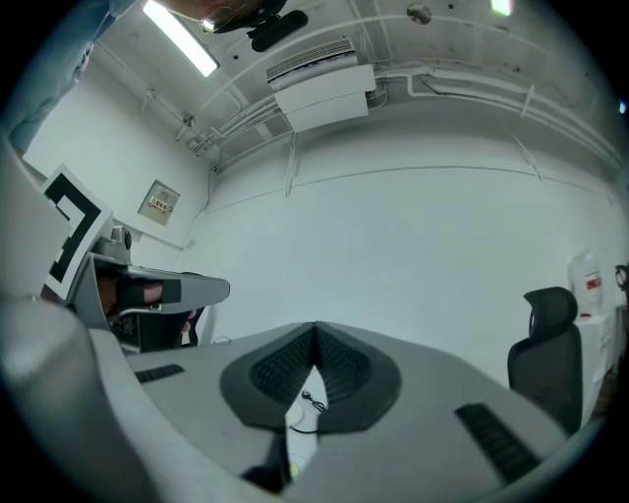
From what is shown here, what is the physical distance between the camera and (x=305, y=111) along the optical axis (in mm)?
1021

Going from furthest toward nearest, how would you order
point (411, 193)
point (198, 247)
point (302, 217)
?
point (198, 247) → point (302, 217) → point (411, 193)

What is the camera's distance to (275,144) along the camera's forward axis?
1.605 meters

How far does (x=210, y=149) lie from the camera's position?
4.901 feet

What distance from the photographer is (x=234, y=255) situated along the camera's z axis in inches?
49.16

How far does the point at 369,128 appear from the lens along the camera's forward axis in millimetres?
1210

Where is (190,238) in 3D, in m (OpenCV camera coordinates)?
(-1.690, -0.141, 1.588)

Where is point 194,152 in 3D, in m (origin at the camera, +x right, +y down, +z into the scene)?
(-1.695, -1.313, 1.446)

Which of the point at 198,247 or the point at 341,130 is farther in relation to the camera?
the point at 198,247

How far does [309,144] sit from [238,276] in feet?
4.956

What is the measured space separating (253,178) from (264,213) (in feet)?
2.079

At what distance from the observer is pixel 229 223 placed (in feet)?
4.709

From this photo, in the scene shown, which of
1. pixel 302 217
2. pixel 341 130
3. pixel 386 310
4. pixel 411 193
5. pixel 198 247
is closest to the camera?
pixel 386 310

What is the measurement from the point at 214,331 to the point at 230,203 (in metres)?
1.368

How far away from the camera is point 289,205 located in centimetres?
119.3

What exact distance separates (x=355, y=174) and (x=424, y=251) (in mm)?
751

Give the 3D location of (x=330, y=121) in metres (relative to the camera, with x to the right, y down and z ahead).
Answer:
(0.113, -1.177, 1.111)

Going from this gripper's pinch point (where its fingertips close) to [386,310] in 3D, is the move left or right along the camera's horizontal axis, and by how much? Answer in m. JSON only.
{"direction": "right", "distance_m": 0.369}

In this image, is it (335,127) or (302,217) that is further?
(335,127)

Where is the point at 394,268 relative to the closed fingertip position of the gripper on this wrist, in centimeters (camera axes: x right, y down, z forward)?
(43.1, 5.8, 66.1)

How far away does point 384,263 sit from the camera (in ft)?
2.609

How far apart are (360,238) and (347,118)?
3.689 ft

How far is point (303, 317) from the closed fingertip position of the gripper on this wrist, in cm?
84.3

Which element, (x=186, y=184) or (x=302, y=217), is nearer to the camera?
(x=302, y=217)

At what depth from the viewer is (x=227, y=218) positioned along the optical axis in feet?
4.849

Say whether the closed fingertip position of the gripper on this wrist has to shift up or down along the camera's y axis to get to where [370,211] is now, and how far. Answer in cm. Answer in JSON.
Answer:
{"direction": "up", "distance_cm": 29.8}

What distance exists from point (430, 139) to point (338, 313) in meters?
1.591
